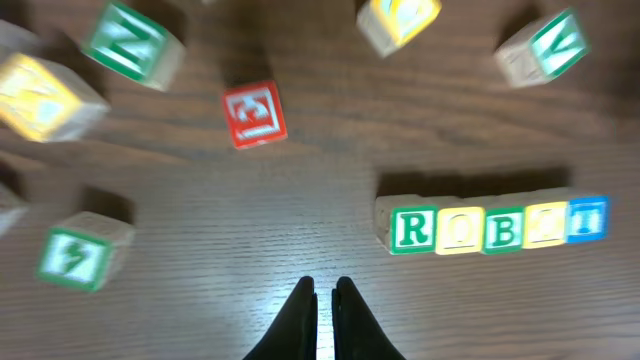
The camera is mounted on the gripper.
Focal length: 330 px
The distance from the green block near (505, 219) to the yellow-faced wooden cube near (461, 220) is 3.1 cm.
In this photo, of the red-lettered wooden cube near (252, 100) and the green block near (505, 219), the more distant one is the green block.
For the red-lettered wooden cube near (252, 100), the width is 2.9 cm.
